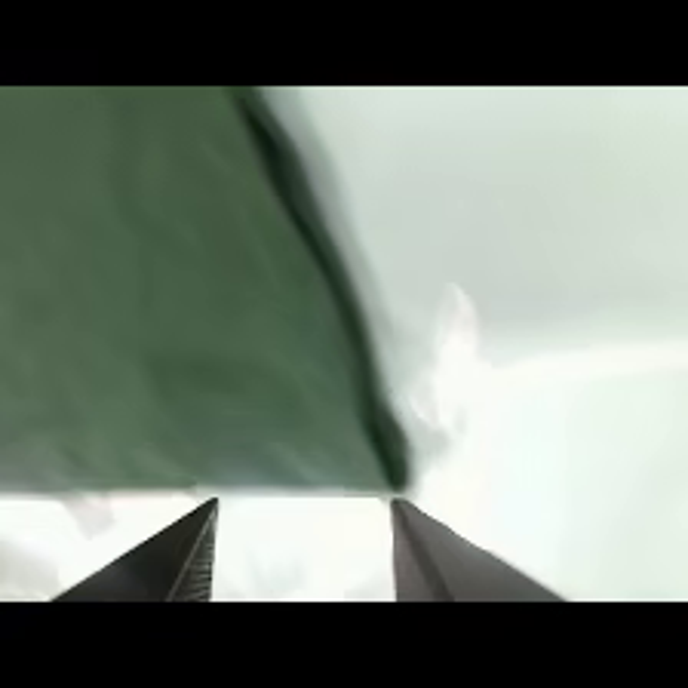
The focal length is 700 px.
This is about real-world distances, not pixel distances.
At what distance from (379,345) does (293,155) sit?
6.5cm

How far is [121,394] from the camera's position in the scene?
328 mm

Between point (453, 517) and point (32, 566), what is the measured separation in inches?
13.50

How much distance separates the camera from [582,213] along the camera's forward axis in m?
0.17

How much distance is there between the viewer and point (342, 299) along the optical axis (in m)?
0.23

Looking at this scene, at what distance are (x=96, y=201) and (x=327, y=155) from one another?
0.371 ft

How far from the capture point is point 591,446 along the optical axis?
0.659 feet

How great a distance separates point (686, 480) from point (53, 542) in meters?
0.37

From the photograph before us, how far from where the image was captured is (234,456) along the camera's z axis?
29.8cm

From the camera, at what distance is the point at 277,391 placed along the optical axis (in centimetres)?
26.5

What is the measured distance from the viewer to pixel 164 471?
1.100ft

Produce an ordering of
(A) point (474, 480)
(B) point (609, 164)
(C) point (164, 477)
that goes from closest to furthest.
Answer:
(B) point (609, 164), (A) point (474, 480), (C) point (164, 477)

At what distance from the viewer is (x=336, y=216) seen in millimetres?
216

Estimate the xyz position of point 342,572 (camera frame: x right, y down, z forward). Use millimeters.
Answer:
(18, 79, 291)

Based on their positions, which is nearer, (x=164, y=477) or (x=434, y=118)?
(x=434, y=118)

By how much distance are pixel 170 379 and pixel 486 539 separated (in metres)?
0.14

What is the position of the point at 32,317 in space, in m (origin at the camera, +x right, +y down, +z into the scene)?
(-0.128, -0.031, 0.340)

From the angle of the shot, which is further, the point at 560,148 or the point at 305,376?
the point at 305,376

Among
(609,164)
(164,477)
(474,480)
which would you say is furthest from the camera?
(164,477)

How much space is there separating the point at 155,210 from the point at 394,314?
0.340ft

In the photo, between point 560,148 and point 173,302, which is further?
point 173,302

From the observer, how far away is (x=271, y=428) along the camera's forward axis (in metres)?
0.28

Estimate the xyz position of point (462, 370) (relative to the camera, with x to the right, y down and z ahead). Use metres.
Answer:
(0.050, -0.004, 0.214)
